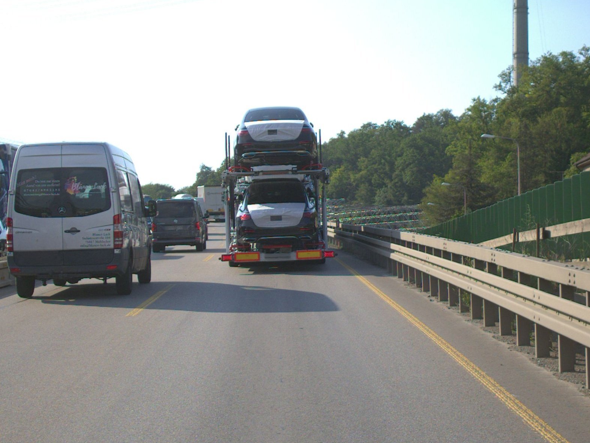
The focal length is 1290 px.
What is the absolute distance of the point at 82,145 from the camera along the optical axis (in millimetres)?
20822

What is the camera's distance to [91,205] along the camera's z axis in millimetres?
20723

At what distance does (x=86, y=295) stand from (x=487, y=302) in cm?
865

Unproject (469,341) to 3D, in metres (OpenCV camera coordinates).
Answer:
(1.89, 1.29, 13.95)

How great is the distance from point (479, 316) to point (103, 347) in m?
5.43

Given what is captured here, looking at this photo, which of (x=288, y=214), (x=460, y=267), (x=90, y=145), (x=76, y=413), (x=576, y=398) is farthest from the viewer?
(x=288, y=214)

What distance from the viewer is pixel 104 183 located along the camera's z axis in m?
20.7

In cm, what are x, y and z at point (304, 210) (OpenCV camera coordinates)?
(21, -25, 2805)

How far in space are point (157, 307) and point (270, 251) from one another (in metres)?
9.64

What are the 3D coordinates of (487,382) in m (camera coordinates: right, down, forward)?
(1.64, 1.36, 10.92)

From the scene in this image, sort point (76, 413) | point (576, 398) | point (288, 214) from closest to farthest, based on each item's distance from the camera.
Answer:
1. point (76, 413)
2. point (576, 398)
3. point (288, 214)

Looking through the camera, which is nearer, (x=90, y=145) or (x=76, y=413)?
(x=76, y=413)

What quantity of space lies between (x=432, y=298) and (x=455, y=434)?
11614mm

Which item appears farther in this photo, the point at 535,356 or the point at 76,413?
the point at 535,356

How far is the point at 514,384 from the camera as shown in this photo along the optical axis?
10.8 m

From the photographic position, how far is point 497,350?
1310cm

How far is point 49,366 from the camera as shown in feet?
39.9

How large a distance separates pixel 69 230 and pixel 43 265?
0.71m

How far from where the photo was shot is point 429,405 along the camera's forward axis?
9801 millimetres

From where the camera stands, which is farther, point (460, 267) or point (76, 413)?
point (460, 267)

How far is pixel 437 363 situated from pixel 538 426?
3.36 metres

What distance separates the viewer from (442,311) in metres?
17.7

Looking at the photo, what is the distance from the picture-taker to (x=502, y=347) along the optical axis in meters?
13.4
